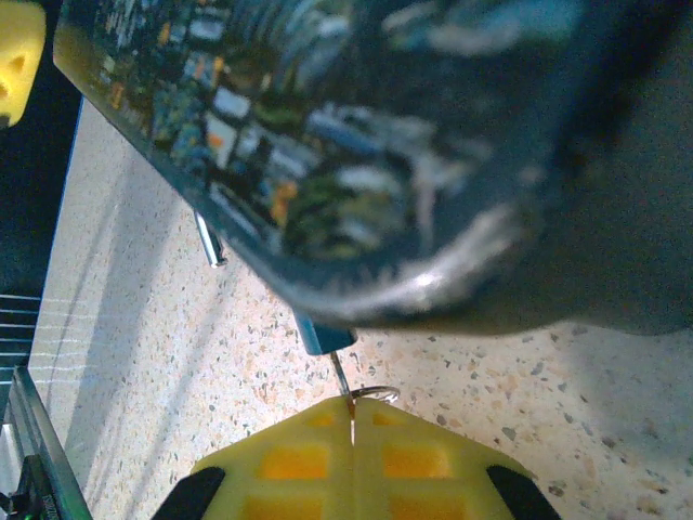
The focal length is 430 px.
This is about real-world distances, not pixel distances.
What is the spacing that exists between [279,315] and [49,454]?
333 mm

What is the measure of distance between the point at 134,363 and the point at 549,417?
0.768 ft

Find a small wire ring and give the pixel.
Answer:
(376,394)

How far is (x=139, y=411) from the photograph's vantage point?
23.0cm

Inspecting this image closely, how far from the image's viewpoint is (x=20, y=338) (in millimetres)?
543

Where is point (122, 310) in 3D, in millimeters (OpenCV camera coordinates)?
(-148, 30, 276)

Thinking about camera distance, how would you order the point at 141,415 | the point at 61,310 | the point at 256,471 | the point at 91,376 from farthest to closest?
1. the point at 61,310
2. the point at 91,376
3. the point at 141,415
4. the point at 256,471

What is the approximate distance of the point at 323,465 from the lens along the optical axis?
0.07m

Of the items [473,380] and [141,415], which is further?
[141,415]

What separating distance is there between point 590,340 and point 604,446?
1.9 cm

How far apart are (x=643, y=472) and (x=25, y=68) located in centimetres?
20.7

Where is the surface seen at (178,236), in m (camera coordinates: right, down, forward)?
(-0.092, -0.015, 0.228)

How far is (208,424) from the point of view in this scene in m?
0.17

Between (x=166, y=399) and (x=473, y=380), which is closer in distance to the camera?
(x=473, y=380)

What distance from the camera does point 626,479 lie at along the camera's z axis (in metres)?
0.07

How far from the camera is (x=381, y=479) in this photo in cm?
6.1

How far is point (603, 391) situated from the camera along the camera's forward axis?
7.7 centimetres

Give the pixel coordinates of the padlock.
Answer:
(323, 334)

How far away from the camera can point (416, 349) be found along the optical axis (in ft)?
0.35
